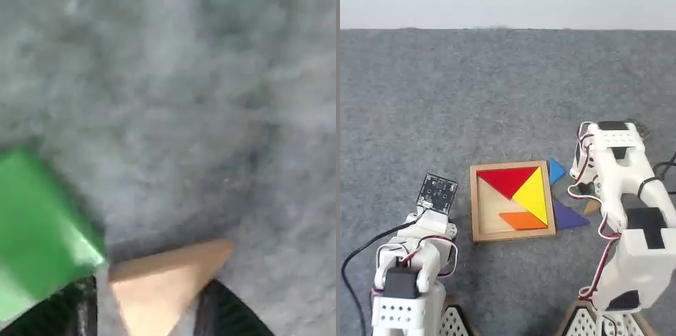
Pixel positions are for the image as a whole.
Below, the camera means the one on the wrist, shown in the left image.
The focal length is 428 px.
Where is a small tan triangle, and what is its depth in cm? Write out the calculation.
Location: (158, 290)
Edges: (130, 260), (188, 305)
Size in the image = √((188 − 130)² + (305 − 260)²) = 73 px
Physical size ≈ 2.0 cm
Depth = focal length × physical size / size in the image = 428 × 2.0 / 73 = 11.7 cm
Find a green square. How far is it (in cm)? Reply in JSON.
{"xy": [10, 233], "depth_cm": 10.3}
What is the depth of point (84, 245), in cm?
10.5
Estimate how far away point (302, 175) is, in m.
0.106
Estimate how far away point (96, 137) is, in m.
0.100
